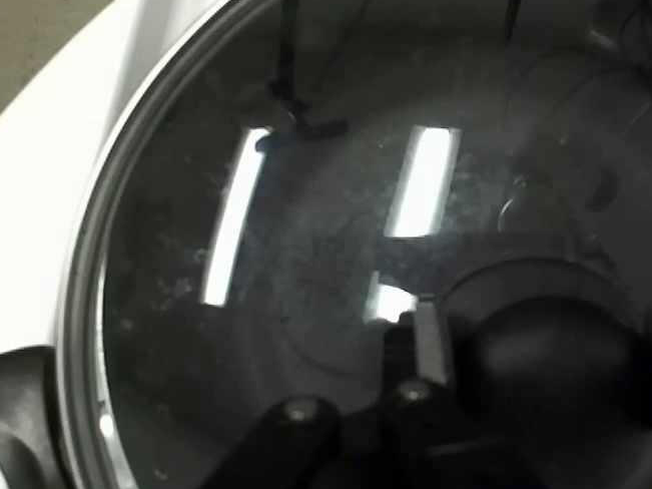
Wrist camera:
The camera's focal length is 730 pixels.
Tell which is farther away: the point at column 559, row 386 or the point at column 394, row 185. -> The point at column 394, row 185.
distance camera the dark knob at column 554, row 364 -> About 14.9 cm.
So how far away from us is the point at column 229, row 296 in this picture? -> About 21.7 cm.
